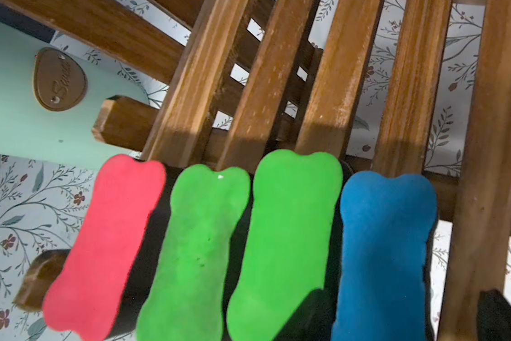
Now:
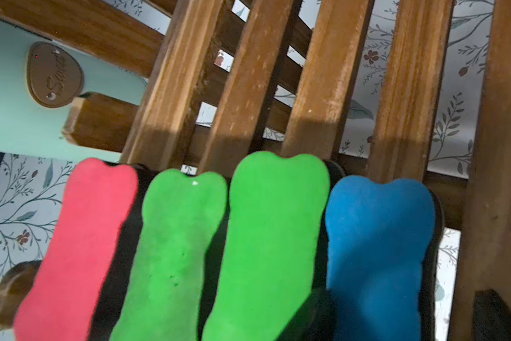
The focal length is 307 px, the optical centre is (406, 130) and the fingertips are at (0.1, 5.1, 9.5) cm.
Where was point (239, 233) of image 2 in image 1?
[262, 220]
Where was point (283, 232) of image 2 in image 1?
[301, 219]
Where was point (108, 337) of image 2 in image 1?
[137, 314]
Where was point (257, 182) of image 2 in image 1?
[277, 176]
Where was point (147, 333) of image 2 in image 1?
[175, 308]
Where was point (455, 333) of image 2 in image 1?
[449, 304]
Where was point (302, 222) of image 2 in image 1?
[318, 210]
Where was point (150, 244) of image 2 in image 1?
[177, 230]
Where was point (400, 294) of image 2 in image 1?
[406, 269]
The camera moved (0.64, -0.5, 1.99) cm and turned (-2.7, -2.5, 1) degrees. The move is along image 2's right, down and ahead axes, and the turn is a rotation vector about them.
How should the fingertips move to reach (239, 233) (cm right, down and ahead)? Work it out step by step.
Match in image 1: (262, 220)
Lens distortion: small
Without the rotation = (262, 220) rotated by (2.7, 2.5, -1) degrees = (281, 205)
Parallax in x = 281 - 239 = 42 px
Pixels from centre = 281 - 406 = -125 px
Depth = (focal length × move right - pixels from centre × move ahead) / parallax = (307 × 0.64 - (-125) × 1.99) / 42 = (196.48 - (-248.75)) / 42 = 445.23 / 42 = 10.6 cm
Right of the camera ≈ -5.8 cm
Down from the camera ≈ 3.3 cm
From the fingertips = (right, down, depth) - fingertips = (-5.8, 3.3, 10.6) - (0.1, 5.1, 9.5) = (-5.9, -1.8, 1.1) cm
Would the fingertips close on that exact spot? no
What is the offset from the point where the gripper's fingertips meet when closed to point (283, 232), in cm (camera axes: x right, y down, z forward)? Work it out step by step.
Match in image 1: (301, 219)
Lens distortion: small
Without the rotation = (301, 219) rotated by (2.7, 2.5, -1) degrees = (318, 204)
Parallax in x = 318 - 283 = 35 px
Pixels from centre = 318 - 406 = -88 px
Depth = (focal length × move right - pixels from centre × move ahead) / parallax = (307 × 0.64 - (-88) × 1.99) / 35 = (196.48 - (-175.12)) / 35 = 371.6 / 35 = 10.6 cm
Right of the camera ≈ -4.3 cm
Down from the camera ≈ 3.3 cm
From the fingertips = (right, down, depth) - fingertips = (-4.3, 3.3, 10.6) - (0.1, 5.1, 9.5) = (-4.4, -1.8, 1.1) cm
Would the fingertips close on that exact spot? no
